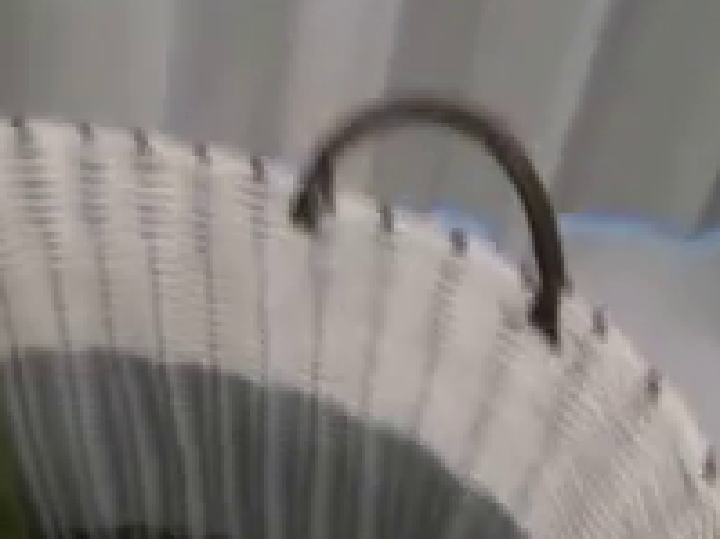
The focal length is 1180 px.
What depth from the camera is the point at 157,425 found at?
729 millimetres

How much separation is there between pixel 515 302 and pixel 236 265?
163 mm

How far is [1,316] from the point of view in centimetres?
68.4

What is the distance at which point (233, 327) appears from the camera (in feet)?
2.205

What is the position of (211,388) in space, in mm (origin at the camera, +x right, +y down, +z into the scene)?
(-92, 72, 704)

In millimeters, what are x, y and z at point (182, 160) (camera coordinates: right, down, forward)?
(-96, -57, 621)

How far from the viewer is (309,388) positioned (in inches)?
26.65

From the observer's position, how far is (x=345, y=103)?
125.7 centimetres

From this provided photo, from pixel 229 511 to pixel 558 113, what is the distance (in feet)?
2.190

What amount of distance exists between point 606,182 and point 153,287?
85.5 cm

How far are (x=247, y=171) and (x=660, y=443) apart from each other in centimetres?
24.3

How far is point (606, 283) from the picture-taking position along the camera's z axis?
4.574 ft

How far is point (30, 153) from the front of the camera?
63.9 cm

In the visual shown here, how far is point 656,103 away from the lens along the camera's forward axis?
4.415ft

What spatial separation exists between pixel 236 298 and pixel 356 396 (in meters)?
0.087

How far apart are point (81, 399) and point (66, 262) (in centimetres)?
9.9

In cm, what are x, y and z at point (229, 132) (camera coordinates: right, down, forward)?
(-14.5, -14.6, 127.5)

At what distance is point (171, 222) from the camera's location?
0.643m
